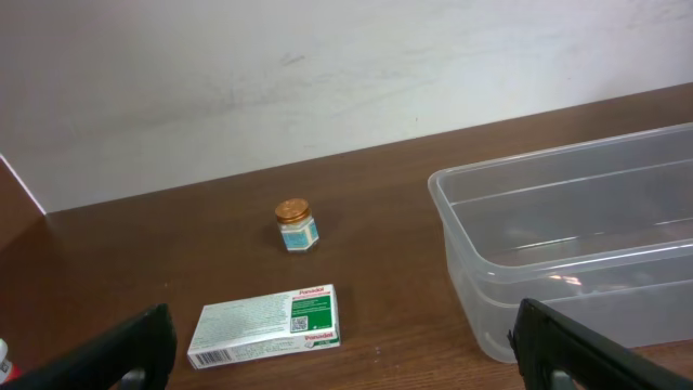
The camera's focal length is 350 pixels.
Operator: Robot, how far forward along the gripper's pointing direction is the small gold-lidded jar from your fingertips?
Robot: Approximately 26.8 cm
Operator: For alignment with the small gold-lidded jar, what lateral step should the arm take?
Robot: Left by 5.8 cm
Operator: Is the container at pixel 566,218 leftward or rightward of the gripper?
Robot: Right
